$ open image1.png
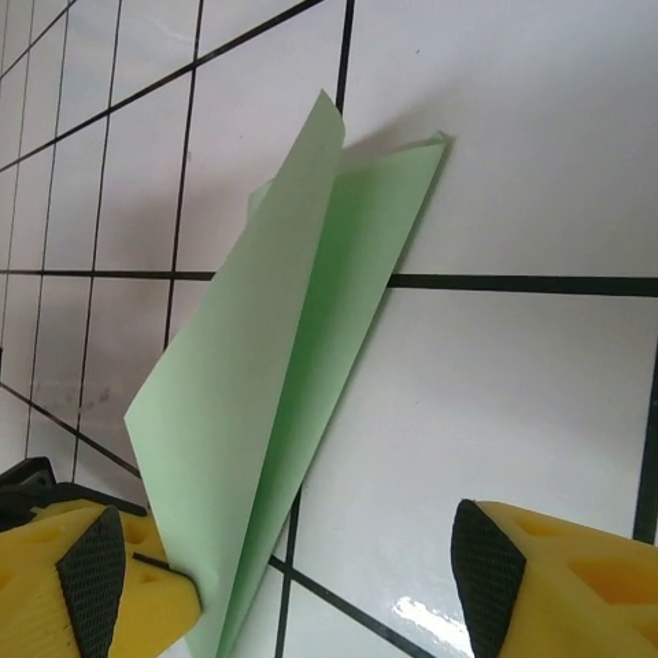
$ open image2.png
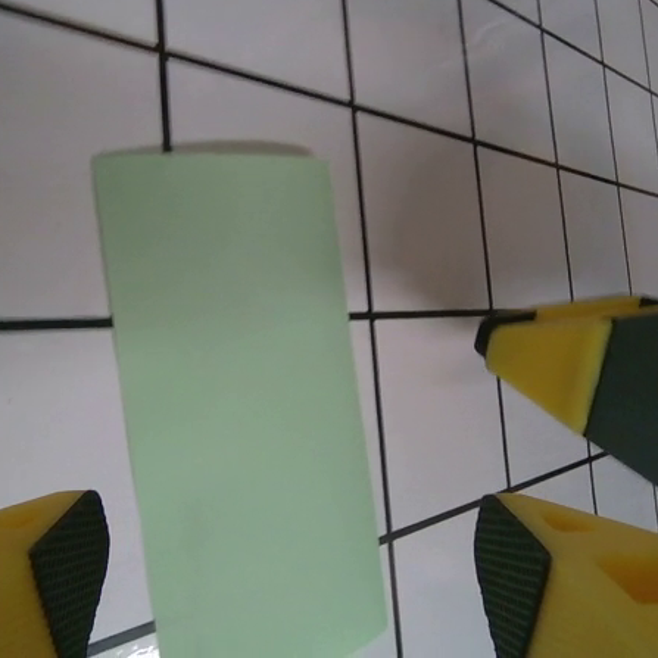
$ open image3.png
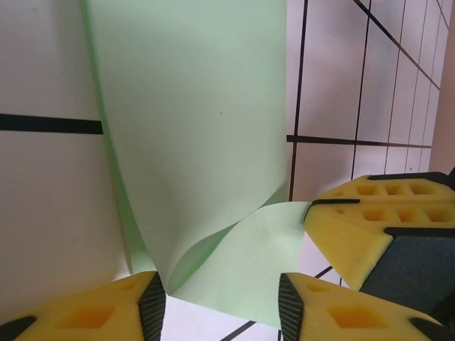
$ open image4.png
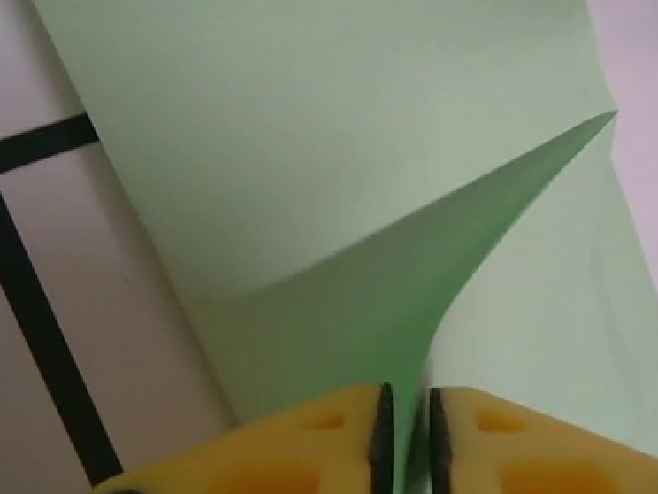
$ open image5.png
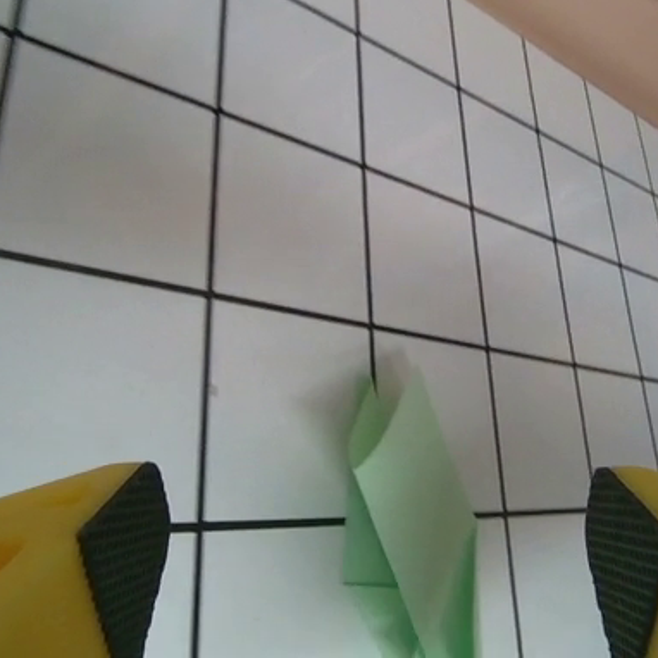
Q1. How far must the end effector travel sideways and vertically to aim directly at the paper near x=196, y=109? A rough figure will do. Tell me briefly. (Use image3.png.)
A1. 0.01 m to the left and 0.05 m up to line up with the paper near x=196, y=109.

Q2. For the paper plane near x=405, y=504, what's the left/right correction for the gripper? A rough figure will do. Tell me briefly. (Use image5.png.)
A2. It's 0.02 m to the right.

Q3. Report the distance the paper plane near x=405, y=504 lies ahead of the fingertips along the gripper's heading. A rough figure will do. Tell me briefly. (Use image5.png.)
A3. About 0.19 m.

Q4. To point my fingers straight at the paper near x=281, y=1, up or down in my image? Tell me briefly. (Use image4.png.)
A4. Up in the wrist-cam view.

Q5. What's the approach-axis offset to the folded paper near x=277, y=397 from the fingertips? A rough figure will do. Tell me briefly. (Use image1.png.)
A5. 0.07 m or so.

